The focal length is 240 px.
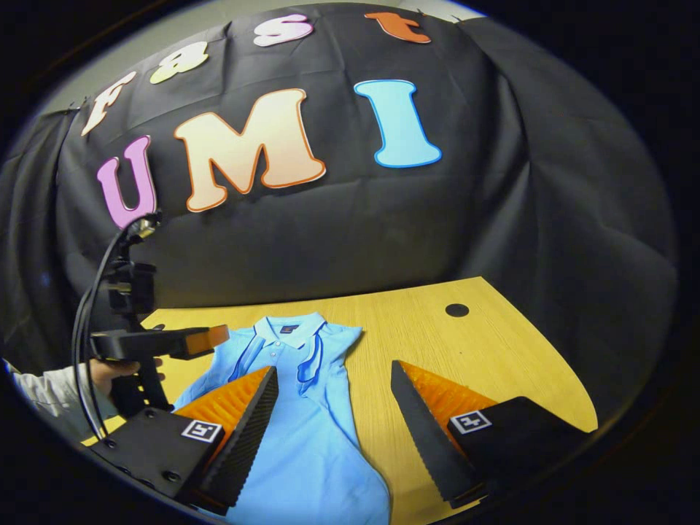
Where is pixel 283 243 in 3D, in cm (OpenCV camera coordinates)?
(-16.4, -5.3, 55.7)

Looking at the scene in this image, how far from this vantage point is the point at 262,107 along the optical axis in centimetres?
41.5

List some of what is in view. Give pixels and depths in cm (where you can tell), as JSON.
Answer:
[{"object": "shirt", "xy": [307, 444], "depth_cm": 22.5}, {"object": "table", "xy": [491, 349], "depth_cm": 35.4}, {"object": "cable", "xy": [85, 349]}]

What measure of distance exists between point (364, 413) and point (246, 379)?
0.256 metres

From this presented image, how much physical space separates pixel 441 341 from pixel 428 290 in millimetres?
211

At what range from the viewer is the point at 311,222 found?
540 millimetres

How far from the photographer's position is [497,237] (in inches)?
24.55

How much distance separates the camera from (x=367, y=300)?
0.598 m

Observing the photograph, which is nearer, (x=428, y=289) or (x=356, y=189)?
(x=356, y=189)

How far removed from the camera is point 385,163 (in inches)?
19.77

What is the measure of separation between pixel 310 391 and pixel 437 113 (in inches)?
29.78

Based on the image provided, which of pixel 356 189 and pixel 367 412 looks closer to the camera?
pixel 367 412

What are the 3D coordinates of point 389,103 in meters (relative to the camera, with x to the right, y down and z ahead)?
(0.109, -0.448, 0.447)

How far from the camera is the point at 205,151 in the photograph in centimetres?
42.2

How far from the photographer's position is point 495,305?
18.76 inches

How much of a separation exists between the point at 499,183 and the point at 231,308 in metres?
0.909

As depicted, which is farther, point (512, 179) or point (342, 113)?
point (512, 179)

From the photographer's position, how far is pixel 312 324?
1.640 feet
